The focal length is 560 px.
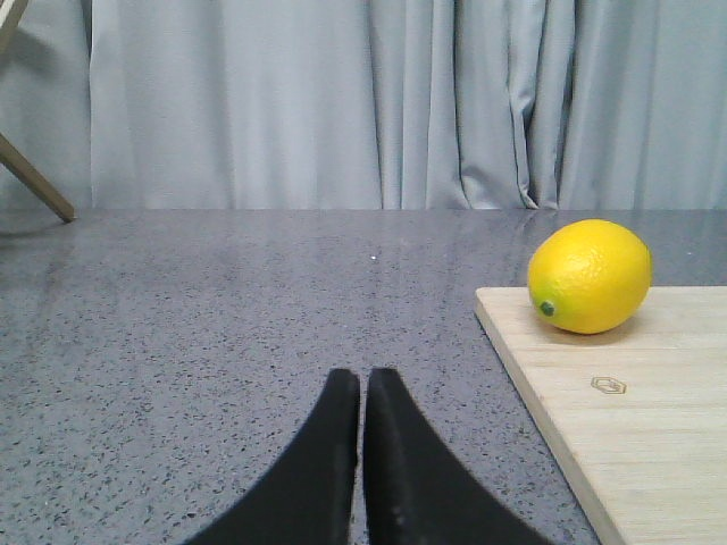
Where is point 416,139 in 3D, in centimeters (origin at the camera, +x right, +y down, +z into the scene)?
(6.7, -14.1, 71.6)

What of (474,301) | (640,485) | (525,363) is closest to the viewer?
(640,485)

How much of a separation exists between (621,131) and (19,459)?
737 millimetres

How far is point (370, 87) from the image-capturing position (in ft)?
2.32

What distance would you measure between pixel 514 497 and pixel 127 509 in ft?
0.54

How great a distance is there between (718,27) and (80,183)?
0.83 m

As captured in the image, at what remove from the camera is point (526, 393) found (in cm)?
30.3

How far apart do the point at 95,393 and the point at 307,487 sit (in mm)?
294

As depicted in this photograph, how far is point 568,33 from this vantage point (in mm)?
669

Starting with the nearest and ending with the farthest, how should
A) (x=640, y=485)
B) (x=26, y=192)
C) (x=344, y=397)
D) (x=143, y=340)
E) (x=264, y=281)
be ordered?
(x=344, y=397)
(x=640, y=485)
(x=143, y=340)
(x=264, y=281)
(x=26, y=192)

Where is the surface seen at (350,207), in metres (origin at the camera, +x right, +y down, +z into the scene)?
(-0.018, -0.057, 0.745)

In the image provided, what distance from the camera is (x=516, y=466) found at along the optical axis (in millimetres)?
262

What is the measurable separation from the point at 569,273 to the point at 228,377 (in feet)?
0.69

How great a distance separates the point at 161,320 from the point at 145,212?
34.3 cm

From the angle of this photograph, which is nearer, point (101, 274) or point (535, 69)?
point (101, 274)

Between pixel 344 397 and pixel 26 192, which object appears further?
pixel 26 192

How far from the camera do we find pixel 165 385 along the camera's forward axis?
329mm

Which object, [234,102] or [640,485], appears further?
[234,102]

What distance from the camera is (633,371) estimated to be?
0.31m

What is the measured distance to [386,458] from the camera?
83mm

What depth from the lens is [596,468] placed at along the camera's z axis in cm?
23.5

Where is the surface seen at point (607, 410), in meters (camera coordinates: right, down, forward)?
(0.118, 0.078, 0.275)

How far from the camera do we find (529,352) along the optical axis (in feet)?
1.08
